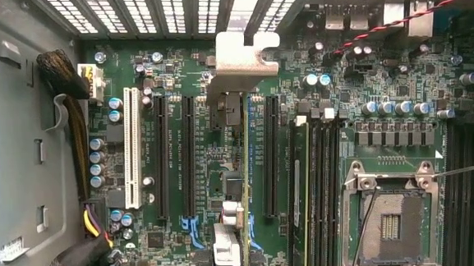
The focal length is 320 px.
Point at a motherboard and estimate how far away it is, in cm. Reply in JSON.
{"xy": [352, 129], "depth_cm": 24.6}
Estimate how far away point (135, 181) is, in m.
0.229
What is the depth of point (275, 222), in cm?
24.8
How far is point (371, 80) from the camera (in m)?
0.245
